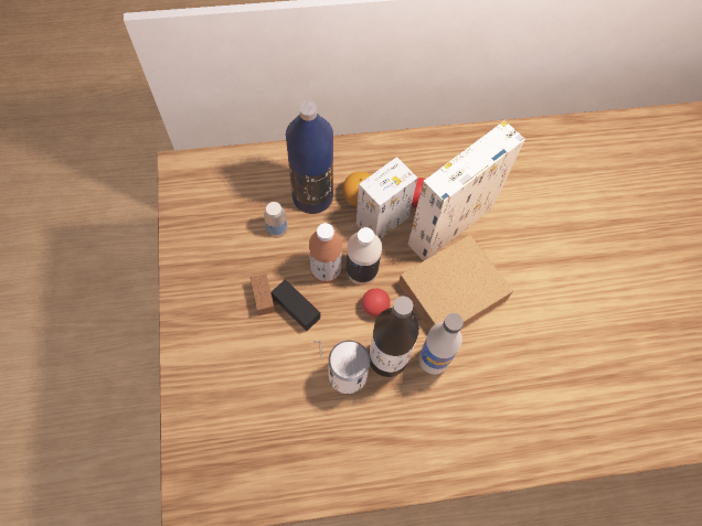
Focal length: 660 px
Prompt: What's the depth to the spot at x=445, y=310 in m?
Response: approximately 1.3 m

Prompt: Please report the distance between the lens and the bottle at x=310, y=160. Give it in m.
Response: approximately 1.2 m

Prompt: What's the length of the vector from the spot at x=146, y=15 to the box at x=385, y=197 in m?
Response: approximately 0.6 m

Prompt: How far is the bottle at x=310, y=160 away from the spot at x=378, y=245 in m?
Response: approximately 0.2 m

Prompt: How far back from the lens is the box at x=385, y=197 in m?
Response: approximately 1.2 m

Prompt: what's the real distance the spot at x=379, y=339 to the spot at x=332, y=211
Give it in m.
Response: approximately 0.4 m

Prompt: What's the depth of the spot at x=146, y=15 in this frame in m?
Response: approximately 1.3 m

